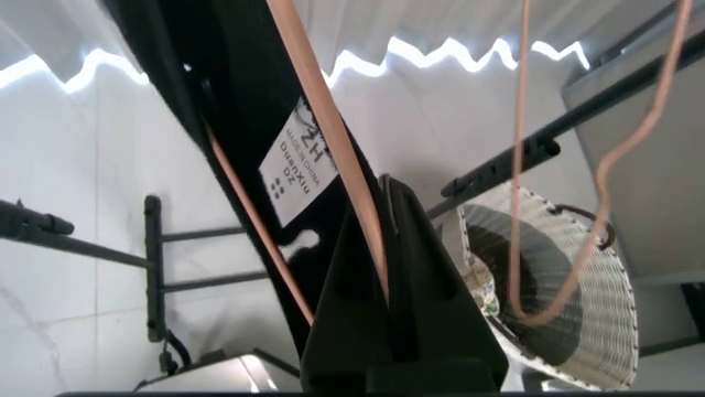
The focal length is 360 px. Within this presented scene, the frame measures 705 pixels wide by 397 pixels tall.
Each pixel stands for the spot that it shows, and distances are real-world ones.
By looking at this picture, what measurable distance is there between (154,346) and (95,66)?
34.31 inches

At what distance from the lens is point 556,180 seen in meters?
1.371

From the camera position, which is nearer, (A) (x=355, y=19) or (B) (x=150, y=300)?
(B) (x=150, y=300)

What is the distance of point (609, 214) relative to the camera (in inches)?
53.85

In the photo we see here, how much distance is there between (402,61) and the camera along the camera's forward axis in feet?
4.411

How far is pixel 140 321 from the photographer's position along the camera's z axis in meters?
0.966

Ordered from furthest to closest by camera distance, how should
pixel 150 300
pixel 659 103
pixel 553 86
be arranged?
pixel 553 86 > pixel 659 103 > pixel 150 300

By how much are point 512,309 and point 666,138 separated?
0.767 metres

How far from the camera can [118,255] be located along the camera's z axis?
766 mm

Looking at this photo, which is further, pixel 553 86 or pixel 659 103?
pixel 553 86

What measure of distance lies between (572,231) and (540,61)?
97.4cm

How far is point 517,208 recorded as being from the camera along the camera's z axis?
34.38 inches

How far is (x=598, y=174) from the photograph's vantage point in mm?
1378

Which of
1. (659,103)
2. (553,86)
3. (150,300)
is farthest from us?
(553,86)

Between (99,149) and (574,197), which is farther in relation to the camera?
(574,197)

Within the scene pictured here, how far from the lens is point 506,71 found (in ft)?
4.745

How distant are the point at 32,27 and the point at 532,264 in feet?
5.198

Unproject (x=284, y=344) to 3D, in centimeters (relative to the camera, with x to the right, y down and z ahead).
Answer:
(-19.2, 41.7, 102.1)

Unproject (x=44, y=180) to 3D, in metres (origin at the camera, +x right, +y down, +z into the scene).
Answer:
(-0.875, -0.053, 1.002)

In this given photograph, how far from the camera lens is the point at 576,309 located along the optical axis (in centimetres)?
90.7

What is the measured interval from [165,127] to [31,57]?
1.449 ft

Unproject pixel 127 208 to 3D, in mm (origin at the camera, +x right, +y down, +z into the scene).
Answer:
(-654, 29, 1032)

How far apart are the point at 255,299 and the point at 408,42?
3.501ft
